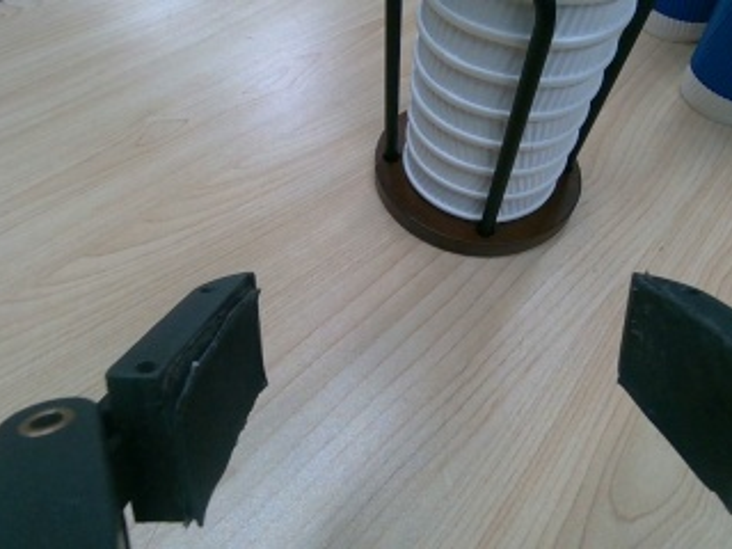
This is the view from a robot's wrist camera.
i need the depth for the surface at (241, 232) 24.3 cm
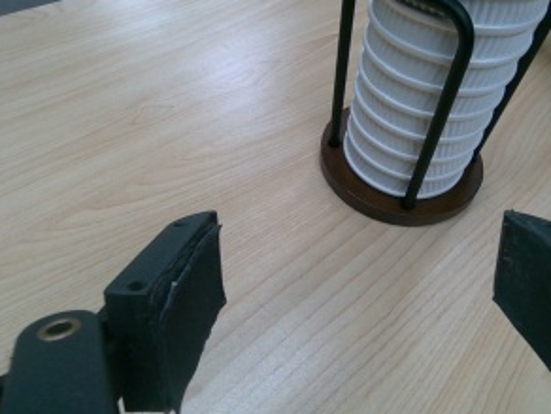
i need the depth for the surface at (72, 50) 34.2 cm
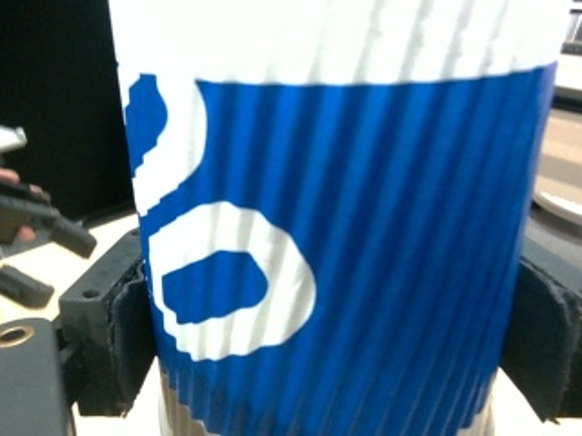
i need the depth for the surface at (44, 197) 35.7 cm
